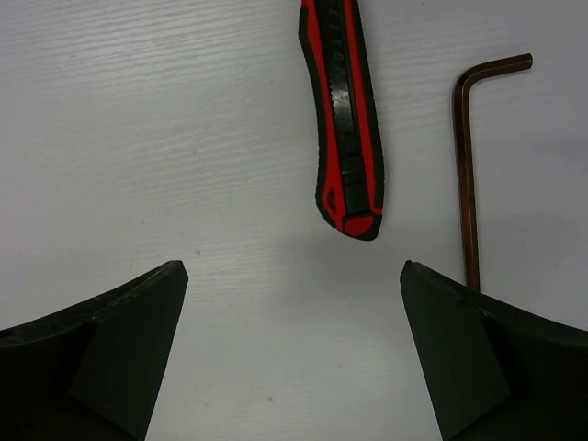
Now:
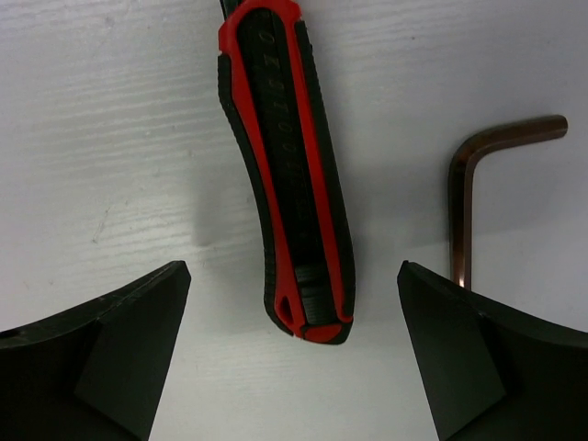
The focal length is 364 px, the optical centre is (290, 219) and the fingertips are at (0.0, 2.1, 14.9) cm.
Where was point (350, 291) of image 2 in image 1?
[380, 185]
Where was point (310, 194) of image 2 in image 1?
[353, 104]
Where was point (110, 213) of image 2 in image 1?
[209, 129]
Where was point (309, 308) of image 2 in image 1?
[349, 197]
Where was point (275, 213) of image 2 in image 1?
[328, 119]
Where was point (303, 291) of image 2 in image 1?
[346, 180]
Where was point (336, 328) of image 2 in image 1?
[369, 219]
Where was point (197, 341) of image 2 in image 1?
[257, 246]
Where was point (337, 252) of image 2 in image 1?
[372, 153]
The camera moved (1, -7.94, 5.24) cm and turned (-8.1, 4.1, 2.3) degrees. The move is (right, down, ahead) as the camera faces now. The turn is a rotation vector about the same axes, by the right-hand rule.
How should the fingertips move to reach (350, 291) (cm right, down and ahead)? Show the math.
Match in image 1: (380, 185)
Lens distortion: small
Without the rotation = (380, 185) rotated by (8.1, -4.1, -2.3) degrees = (352, 130)
Parallax in y = 130 - 291 = -161 px
Pixels from centre = 130 - 219 = -89 px
Depth = (focal length * move down - pixels from centre * move ahead) / parallax = (364 * (-7.94) - (-89) * 5.24) / (-161) = (-2890.16 - (-466.36)) / (-161) = -2423.8 / (-161) = 15.1 cm
Right of the camera = (x - centre x) * depth / focal length = (350 - 290) * 15.1 / 364 = 2.5 cm
Down from the camera = (y - centre y) * depth / focal length = (291 - 219) * 15.1 / 364 = 3.0 cm
From the fingertips = (right, down, depth) - fingertips = (2.5, 3.0, 15.1) - (0.0, 2.1, 14.9) = (2.5, 0.9, 0.2) cm
Between the fingers? maybe
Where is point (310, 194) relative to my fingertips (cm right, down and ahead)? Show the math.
Match in image 1: (353, 104)
Lens distortion: small
Without the rotation = (353, 104) rotated by (8.1, -4.1, -2.3) degrees = (323, 44)
Parallax in y = 44 - 194 = -150 px
Pixels from centre = 44 - 219 = -175 px
Depth = (focal length * move down - pixels from centre * move ahead) / parallax = (364 * (-7.94) - (-175) * 5.24) / (-150) = (-2890.16 - (-917)) / (-150) = -1973.16 / (-150) = 13.2 cm
Right of the camera = (x - centre x) * depth / focal length = (310 - 290) * 13.2 / 364 = 0.7 cm
Down from the camera = (y - centre y) * depth / focal length = (194 - 219) * 13.2 / 364 = -0.9 cm
From the fingertips = (right, down, depth) - fingertips = (0.7, -0.9, 13.2) - (0.0, 2.1, 14.9) = (0.7, -3.0, -1.7) cm
Between the fingers? no
